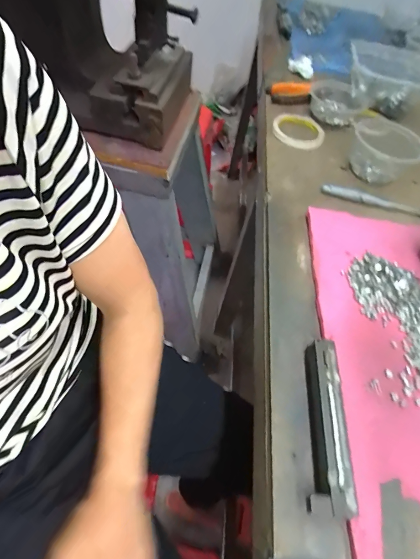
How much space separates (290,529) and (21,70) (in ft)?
1.248

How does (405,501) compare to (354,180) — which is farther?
(354,180)

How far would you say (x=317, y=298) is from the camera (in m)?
0.386

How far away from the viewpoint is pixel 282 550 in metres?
0.248

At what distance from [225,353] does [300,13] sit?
106.7 cm

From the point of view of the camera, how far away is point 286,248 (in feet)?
1.472

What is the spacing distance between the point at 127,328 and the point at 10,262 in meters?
0.154

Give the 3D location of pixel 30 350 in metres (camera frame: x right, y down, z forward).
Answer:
(-0.138, 0.055, 0.243)

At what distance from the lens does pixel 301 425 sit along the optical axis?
0.309 m

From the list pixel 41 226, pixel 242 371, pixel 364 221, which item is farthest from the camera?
pixel 242 371

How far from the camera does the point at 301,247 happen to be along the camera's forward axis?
440mm

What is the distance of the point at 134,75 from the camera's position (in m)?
0.502

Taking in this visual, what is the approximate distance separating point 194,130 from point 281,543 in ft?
2.545

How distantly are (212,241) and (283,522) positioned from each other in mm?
888

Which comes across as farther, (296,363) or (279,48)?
(279,48)

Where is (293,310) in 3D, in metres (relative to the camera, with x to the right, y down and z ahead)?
(0.101, 0.038, 0.383)

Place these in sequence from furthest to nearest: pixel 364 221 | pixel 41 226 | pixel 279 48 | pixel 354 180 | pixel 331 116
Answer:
pixel 279 48
pixel 331 116
pixel 354 180
pixel 364 221
pixel 41 226

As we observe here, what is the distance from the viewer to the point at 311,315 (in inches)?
14.97

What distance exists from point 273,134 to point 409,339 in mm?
425

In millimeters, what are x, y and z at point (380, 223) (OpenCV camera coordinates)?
(246, -81, 455)

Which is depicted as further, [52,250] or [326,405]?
[326,405]

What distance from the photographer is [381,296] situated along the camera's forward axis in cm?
38.5

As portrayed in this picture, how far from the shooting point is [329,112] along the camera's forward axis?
1.994ft
